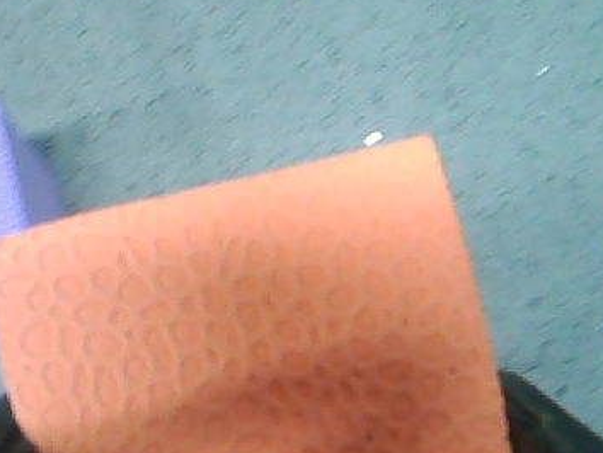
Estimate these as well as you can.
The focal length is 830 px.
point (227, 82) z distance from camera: 13.3 in.
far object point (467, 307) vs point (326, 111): Point (326, 111).
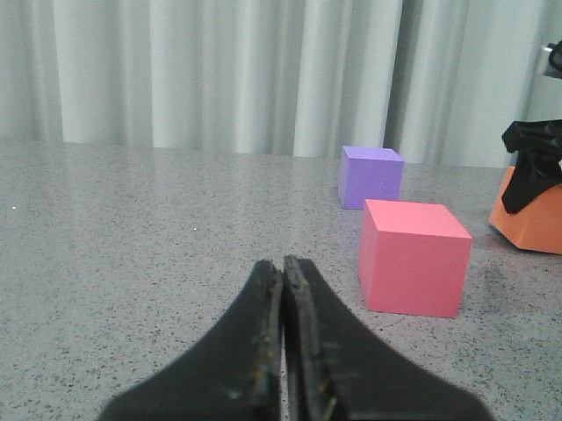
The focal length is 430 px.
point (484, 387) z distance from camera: 9.3 in.
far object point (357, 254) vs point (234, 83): Point (234, 83).
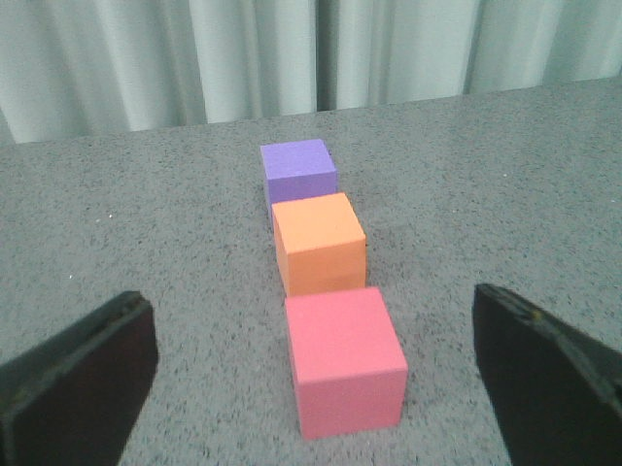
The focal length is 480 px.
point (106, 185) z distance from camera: 20.0 in.
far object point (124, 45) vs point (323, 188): Point (124, 45).
